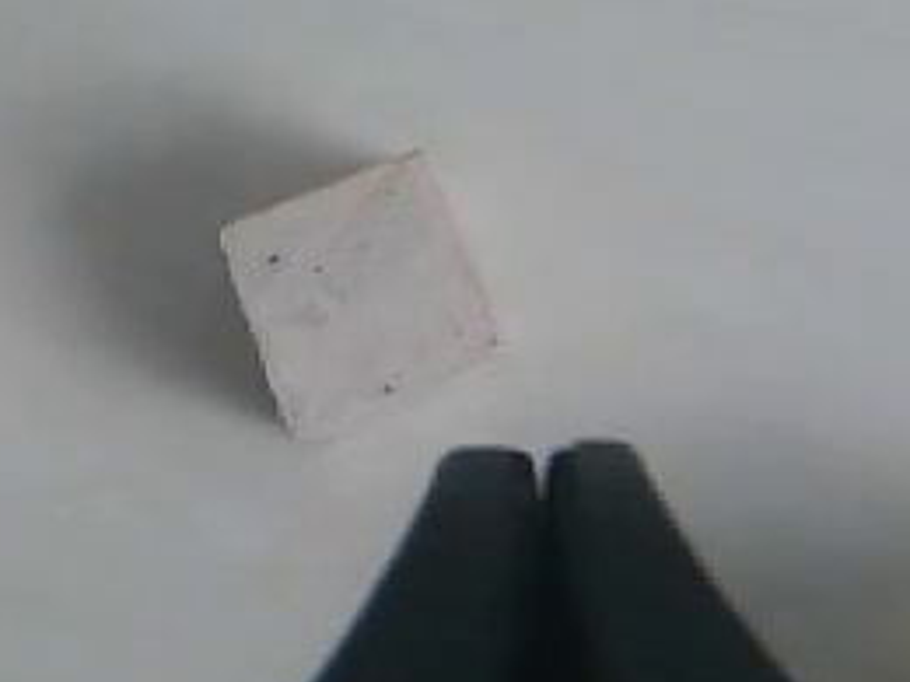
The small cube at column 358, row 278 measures 1.5 inches across.
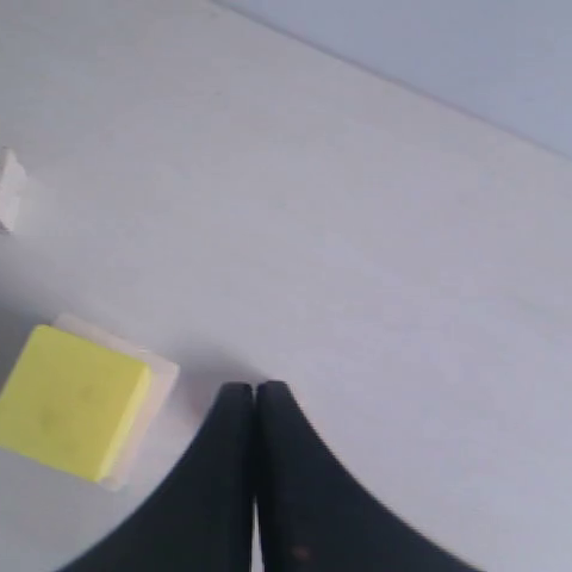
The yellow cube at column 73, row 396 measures 2.6 inches across.
